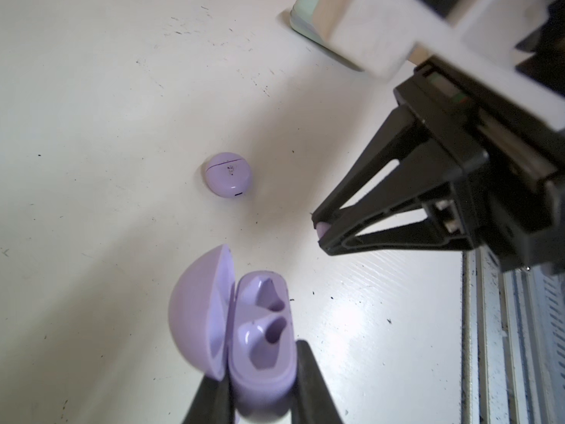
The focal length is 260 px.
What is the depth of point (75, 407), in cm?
16.7
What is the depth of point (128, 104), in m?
0.302
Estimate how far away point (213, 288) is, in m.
0.082
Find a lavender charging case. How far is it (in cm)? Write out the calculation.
Position in the image: (230, 328)
Edges: (185, 270), (295, 377)
Span in the image = √((295 − 185)² + (377 − 270)²) = 153 px
Real span ≈ 4.6 cm
Distance = focal length × real span ÷ span in the image = 260 × 4.6 ÷ 153 = 7.8 cm
